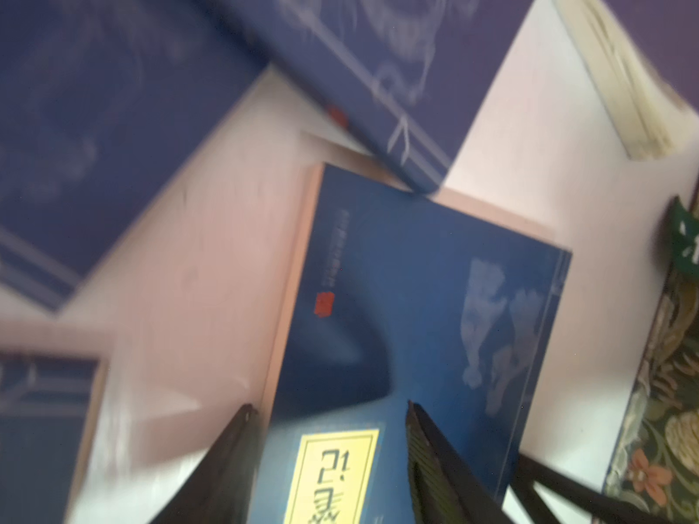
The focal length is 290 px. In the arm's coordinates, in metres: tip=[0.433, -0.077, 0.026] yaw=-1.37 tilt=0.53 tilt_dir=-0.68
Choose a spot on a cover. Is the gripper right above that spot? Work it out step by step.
Cover: pixel (67, 99)
Going straight down, the gripper lands at: (323, 414)
Offset right in the picture ~ -0.059 m
Offset up in the picture ~ 0.086 m
Picture right, in the arm's axes = (cos(yaw), sin(yaw)) = (cos(-1.37), sin(-1.37)) = (0.199, -0.980)
Picture up, in the arm's axes = (-sin(yaw), cos(yaw)) = (0.980, 0.199)
Move = offset right * picture right + offset up * picture up = -0.059 * (0.199, -0.980) + 0.086 * (0.980, 0.199) = (0.073, 0.075) m
New position = tip + move = (0.433, -0.077) + (0.073, 0.075) = (0.506, -0.002) m
Length of the move = sqrt(0.073**2 + 0.075**2) = 0.105 m
Lined up (within 0.02 m)? 0.105 >= 0.02, so no
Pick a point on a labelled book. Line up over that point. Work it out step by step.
Labelled book: pixel (396, 64)
Going straight down, the gripper lands at: (323, 414)
Offset right in the picture ~ 0.014 m
Offset up in the picture ~ 0.100 m
Picture right, in the arm's axes = (cos(yaw), sin(yaw)) = (cos(-1.37), sin(-1.37)) = (0.199, -0.980)
Picture up, in the arm's axes = (-sin(yaw), cos(yaw)) = (0.980, 0.199)
Move = offset right * picture right + offset up * picture up = 0.014 * (0.199, -0.980) + 0.100 * (0.980, 0.199) = (0.101, 0.006) m
New position = tip + move = (0.433, -0.077) + (0.101, 0.006) = (0.534, -0.071) m
Length of the move = sqrt(0.101**2 + 0.006**2) = 0.101 m
Lined up to begin with (within 0.02 m)? 0.101 >= 0.02, so no
